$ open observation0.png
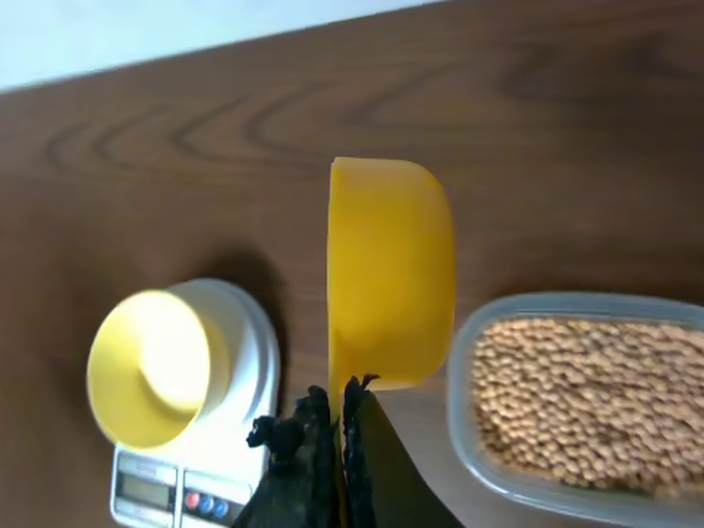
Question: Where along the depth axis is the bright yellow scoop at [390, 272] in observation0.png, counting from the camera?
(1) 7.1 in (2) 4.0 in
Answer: (2) 4.0 in

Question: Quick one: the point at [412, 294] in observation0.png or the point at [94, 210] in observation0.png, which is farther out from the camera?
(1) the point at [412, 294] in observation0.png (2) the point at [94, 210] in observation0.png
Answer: (2) the point at [94, 210] in observation0.png

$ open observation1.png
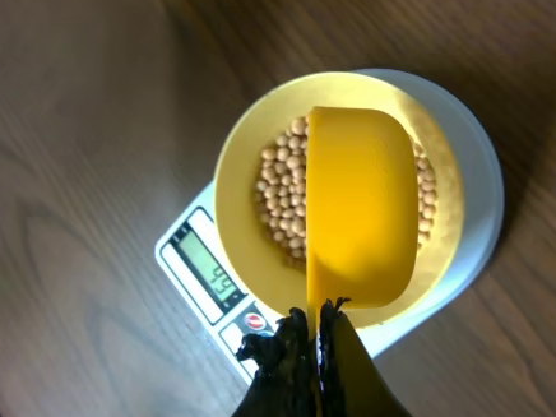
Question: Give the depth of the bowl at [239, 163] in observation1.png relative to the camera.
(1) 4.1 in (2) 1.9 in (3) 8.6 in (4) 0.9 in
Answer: (3) 8.6 in

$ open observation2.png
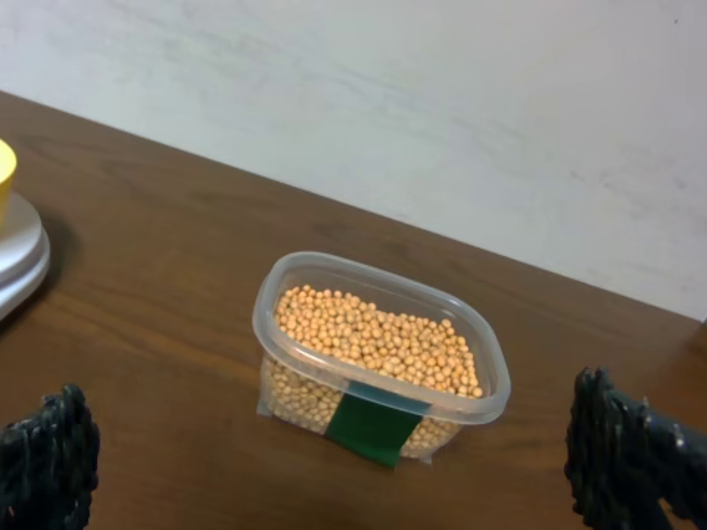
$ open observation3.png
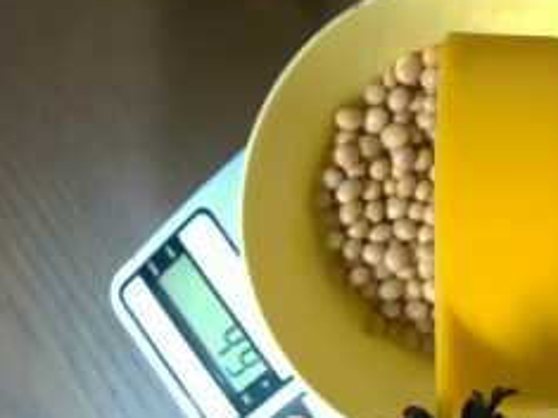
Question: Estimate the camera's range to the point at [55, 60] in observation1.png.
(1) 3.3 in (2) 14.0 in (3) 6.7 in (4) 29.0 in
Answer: (2) 14.0 in

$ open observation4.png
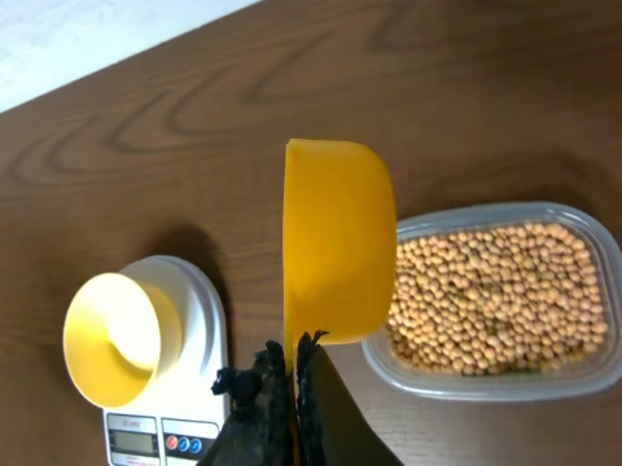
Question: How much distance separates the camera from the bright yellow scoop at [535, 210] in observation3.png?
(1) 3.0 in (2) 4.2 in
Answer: (2) 4.2 in

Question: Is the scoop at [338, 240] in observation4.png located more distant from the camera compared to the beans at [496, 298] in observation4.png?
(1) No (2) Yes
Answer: (1) No

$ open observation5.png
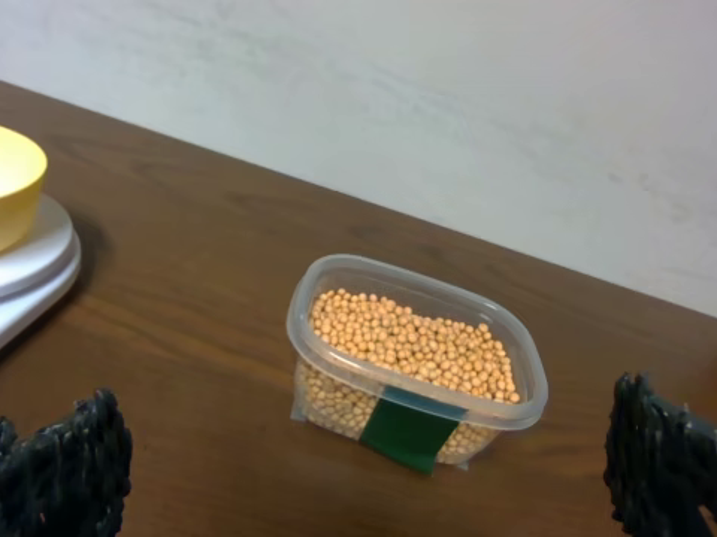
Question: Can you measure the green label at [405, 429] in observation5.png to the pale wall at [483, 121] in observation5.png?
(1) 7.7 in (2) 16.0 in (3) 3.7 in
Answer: (2) 16.0 in

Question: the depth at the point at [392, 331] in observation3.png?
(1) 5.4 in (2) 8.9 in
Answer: (2) 8.9 in

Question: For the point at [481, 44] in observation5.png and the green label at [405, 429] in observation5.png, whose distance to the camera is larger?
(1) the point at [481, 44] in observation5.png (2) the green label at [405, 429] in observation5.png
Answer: (1) the point at [481, 44] in observation5.png

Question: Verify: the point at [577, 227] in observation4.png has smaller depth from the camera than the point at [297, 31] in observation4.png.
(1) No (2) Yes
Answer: (2) Yes

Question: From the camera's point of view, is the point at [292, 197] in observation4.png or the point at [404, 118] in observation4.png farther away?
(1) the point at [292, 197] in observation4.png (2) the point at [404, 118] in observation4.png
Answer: (2) the point at [404, 118] in observation4.png

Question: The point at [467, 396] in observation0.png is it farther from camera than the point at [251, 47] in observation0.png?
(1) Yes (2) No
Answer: (2) No

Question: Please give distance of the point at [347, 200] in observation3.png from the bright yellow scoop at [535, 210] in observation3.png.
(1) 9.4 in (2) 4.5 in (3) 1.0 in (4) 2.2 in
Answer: (2) 4.5 in

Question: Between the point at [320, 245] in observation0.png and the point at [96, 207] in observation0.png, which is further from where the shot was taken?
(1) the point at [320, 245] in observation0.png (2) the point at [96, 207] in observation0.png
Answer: (2) the point at [96, 207] in observation0.png

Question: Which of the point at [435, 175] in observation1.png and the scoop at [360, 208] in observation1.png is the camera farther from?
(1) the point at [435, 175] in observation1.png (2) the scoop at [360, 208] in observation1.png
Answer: (1) the point at [435, 175] in observation1.png

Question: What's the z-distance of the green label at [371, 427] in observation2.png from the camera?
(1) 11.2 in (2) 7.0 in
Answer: (1) 11.2 in

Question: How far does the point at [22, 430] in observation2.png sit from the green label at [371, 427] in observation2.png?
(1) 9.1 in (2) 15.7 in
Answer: (1) 9.1 in

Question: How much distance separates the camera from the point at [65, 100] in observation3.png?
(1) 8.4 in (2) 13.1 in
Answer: (2) 13.1 in

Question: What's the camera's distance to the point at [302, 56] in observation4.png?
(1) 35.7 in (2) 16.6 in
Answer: (2) 16.6 in

